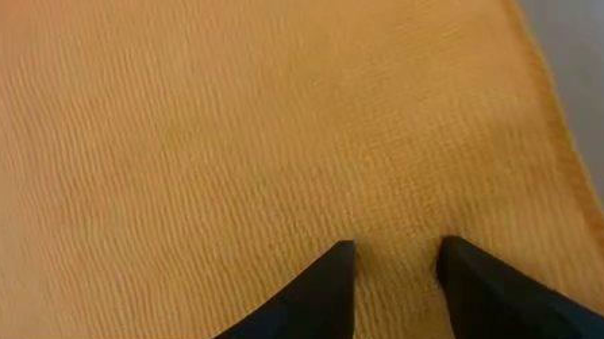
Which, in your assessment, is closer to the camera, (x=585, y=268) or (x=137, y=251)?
(x=585, y=268)

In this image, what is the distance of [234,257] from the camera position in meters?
0.116

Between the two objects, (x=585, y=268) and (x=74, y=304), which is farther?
(x=74, y=304)

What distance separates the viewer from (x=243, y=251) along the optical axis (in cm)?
11.5

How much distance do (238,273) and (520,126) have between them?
7.9cm

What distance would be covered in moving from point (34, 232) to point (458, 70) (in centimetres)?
12.7

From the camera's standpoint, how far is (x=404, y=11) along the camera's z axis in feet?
0.347

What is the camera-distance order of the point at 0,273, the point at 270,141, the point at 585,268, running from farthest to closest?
the point at 0,273, the point at 270,141, the point at 585,268

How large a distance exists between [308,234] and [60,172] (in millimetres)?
75

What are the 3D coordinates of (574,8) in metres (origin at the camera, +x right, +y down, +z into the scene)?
(0.063, -0.037, 0.094)

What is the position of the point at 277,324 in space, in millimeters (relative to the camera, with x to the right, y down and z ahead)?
(-3, 23, 64)

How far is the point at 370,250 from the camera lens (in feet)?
0.350

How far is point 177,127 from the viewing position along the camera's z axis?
0.122 meters

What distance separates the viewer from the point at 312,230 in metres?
0.111

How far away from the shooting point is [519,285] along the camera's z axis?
0.237 feet

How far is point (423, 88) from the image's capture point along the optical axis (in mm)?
103

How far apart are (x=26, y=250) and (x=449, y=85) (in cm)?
12.8

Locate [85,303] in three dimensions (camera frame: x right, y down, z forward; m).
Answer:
(-0.061, 0.038, 0.131)

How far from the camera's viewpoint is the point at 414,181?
10.3cm

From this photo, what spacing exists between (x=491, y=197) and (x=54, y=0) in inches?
5.28

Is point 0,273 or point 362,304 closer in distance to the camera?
point 362,304

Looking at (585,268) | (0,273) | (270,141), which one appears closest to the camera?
(585,268)
